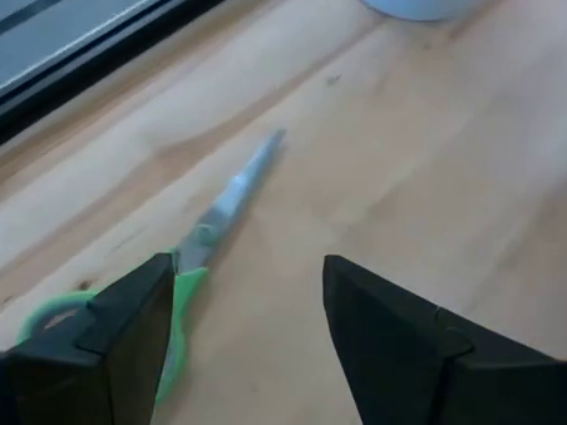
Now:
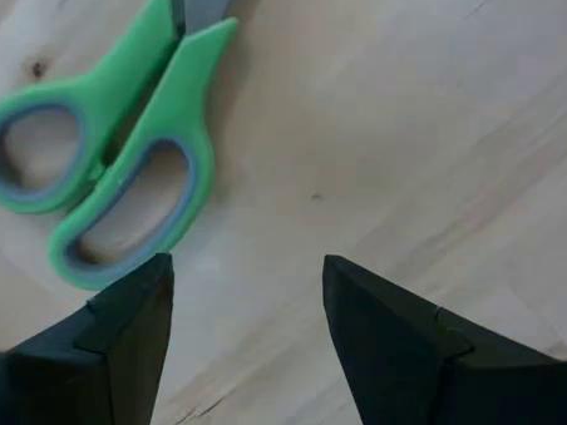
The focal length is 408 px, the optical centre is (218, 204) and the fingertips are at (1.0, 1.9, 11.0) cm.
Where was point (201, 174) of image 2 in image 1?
[177, 354]
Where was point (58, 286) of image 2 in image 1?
out of view
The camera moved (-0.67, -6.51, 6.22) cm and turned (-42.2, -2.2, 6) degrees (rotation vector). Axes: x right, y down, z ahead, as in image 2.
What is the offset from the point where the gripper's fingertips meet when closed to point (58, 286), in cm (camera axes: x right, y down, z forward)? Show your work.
Same point in image 1: out of view, so can't triangulate
Depth ≈ 16.3 cm
Right of the camera = (x − centre x) × depth ÷ focal length = (58 − 218) × 16.3 ÷ 408 = -6.4 cm
Down from the camera = (y − centre y) × depth ÷ focal length = (286 − 204) × 16.3 ÷ 408 = 3.3 cm
Offset = (right, down, depth) − fingertips = (-6.4, 3.3, 16.3) − (1.0, 1.9, 11.0) = (-7.4, 1.4, 5.3) cm
Between the fingers? no
